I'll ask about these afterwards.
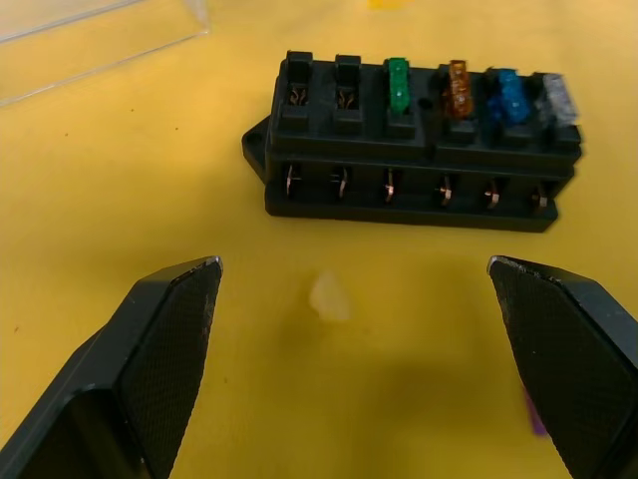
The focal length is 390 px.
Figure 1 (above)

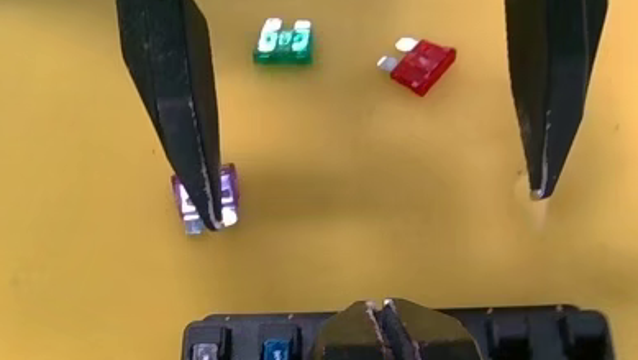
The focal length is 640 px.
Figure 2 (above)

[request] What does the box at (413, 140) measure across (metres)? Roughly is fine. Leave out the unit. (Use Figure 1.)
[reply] 0.05
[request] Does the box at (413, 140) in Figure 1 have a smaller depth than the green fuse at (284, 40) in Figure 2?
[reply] yes
